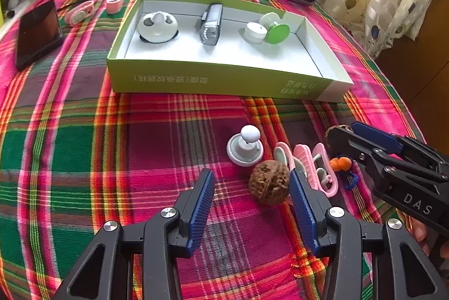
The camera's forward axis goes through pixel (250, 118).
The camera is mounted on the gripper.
Q1. Could you estimate the x, y, z coordinates of the white knobbed gadget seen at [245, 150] relative to the camera? I'd like them in inches, and the axes are x right, y down, z forward.
A1. -0.2, 0.7, 5.3

